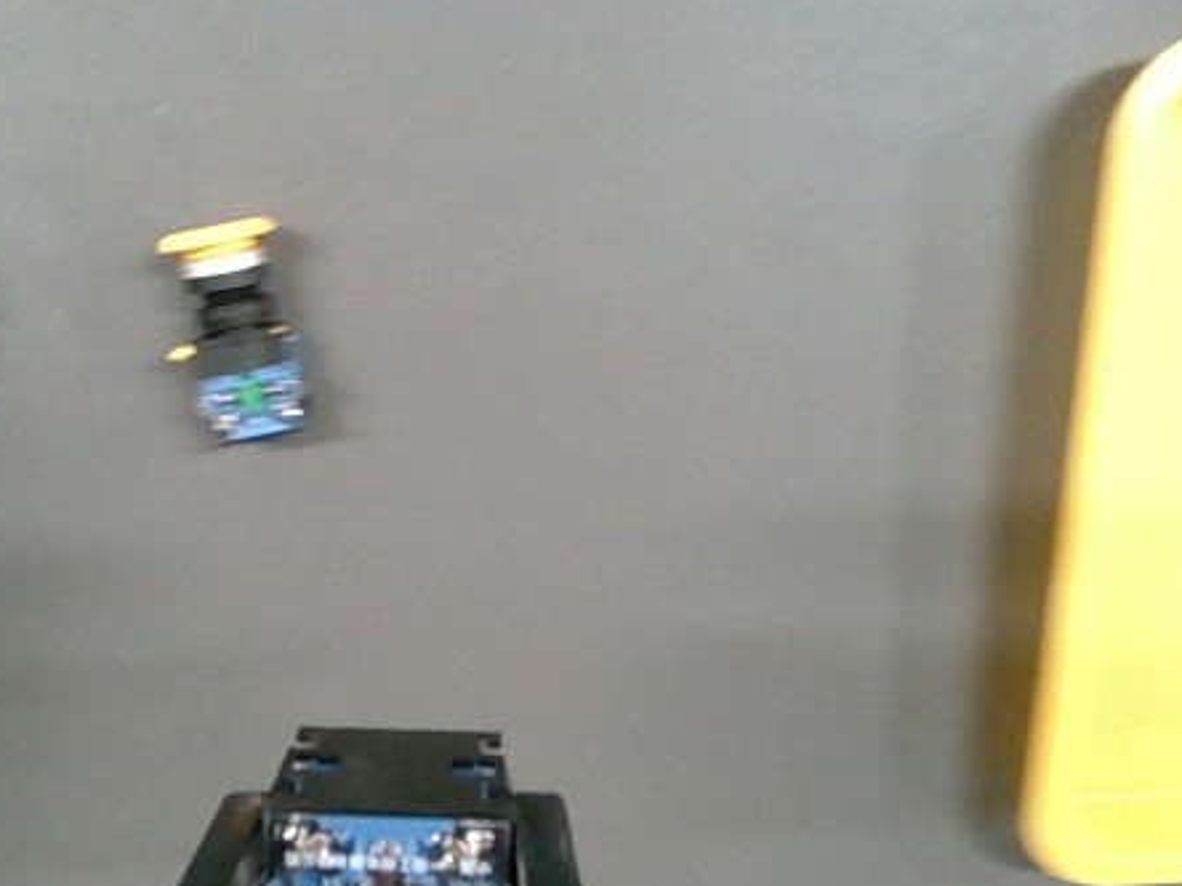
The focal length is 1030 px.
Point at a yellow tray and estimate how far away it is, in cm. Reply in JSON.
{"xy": [1156, 738], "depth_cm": 43.7}
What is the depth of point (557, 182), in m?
0.375
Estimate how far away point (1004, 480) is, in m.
0.408
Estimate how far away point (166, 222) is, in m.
0.373
